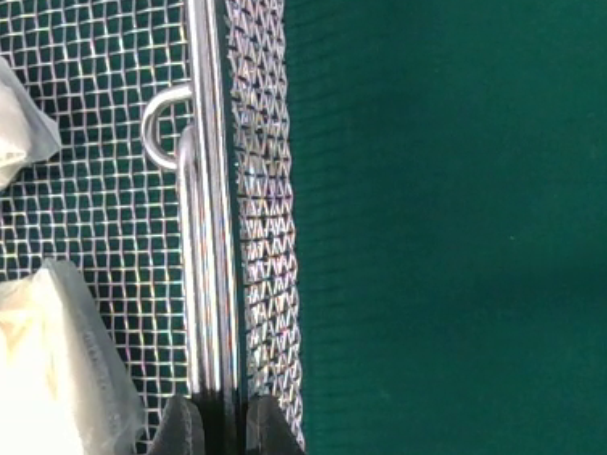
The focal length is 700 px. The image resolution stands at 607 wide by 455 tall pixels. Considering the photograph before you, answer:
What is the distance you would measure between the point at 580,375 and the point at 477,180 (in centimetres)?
5.7

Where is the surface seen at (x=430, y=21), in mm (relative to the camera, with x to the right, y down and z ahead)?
(32, -53, 190)

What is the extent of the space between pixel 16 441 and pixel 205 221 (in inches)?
4.52

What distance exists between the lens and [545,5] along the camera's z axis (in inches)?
7.18

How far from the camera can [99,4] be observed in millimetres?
209

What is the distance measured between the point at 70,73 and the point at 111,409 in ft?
0.341

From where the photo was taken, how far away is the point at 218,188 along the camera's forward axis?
133 mm

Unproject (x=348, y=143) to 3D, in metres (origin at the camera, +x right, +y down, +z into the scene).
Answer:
(0.012, -0.022, 0.197)

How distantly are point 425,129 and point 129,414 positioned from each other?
121 mm

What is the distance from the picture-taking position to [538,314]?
0.186m

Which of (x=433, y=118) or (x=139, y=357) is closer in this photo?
(x=433, y=118)

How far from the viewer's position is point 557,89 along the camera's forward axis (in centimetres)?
18.2

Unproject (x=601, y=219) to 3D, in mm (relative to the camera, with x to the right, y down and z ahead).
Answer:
(73, -1, 181)

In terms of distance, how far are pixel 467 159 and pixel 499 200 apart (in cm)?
1.3

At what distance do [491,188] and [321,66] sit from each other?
2.22 inches

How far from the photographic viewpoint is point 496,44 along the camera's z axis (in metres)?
0.186

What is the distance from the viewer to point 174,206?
0.208 m

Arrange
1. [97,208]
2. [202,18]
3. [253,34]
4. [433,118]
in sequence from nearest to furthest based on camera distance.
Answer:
[202,18] → [253,34] → [433,118] → [97,208]

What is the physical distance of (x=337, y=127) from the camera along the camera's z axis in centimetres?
19.7

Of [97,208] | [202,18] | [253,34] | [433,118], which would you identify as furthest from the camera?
[97,208]

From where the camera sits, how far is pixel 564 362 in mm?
185

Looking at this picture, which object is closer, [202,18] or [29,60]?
[202,18]

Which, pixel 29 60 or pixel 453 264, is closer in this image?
pixel 453 264
